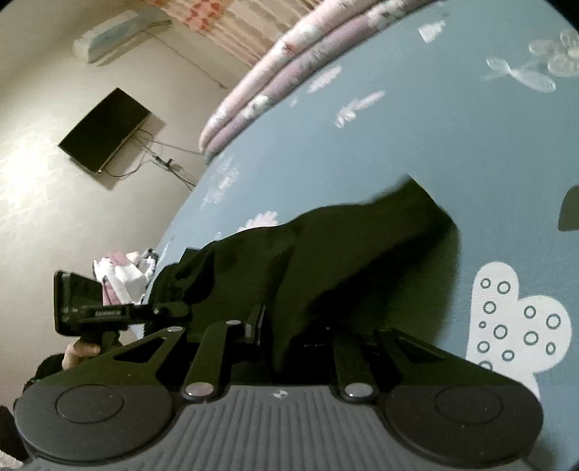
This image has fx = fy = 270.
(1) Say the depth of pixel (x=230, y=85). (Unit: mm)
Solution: Approximately 2413 millimeters.
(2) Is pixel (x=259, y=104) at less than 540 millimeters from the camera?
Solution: No.
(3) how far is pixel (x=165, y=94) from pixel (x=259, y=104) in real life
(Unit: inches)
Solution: Approximately 58.7 inches.
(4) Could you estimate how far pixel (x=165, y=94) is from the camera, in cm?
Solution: Approximately 200.7 centimeters.
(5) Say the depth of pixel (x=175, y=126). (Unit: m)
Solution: Approximately 2.044 meters.
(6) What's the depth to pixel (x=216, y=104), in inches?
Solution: Approximately 91.3 inches.
